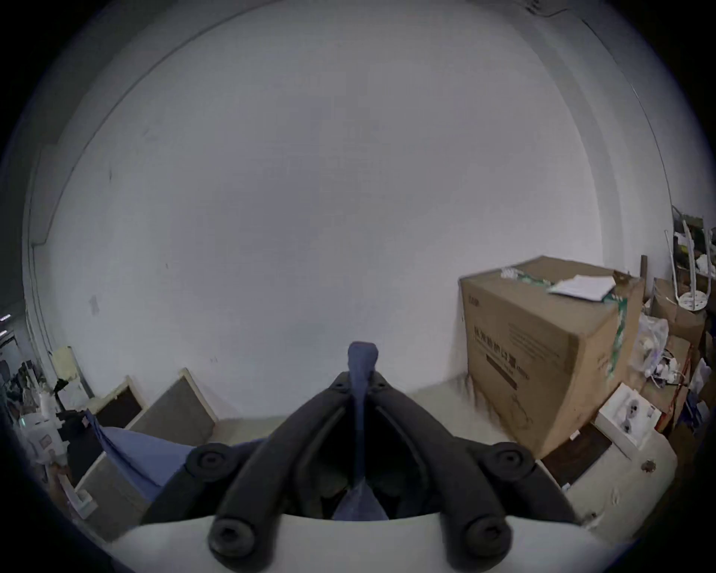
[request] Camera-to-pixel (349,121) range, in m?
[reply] Around 0.70 metres.
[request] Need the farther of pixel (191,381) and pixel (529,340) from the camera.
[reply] Pixel (191,381).
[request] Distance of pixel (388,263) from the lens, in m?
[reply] Around 0.82 metres.
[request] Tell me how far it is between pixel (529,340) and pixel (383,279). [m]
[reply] Around 0.56 metres.
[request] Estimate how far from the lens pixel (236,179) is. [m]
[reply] Around 0.73 metres.
